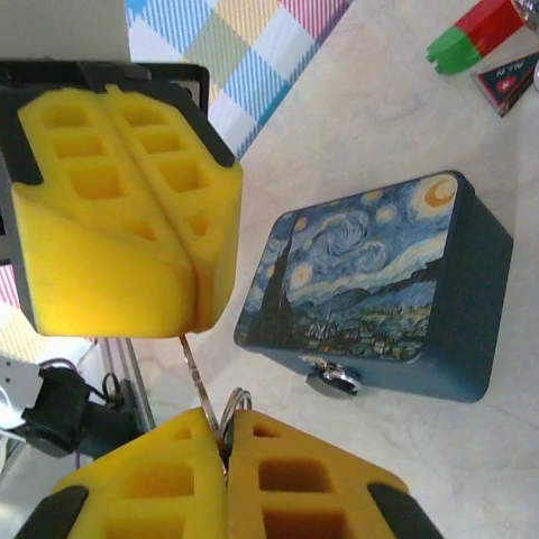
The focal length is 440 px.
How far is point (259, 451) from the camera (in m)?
0.072
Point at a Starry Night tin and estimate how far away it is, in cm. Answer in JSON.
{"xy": [376, 291], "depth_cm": 27.2}
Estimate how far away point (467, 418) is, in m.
0.267
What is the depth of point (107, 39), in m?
0.137
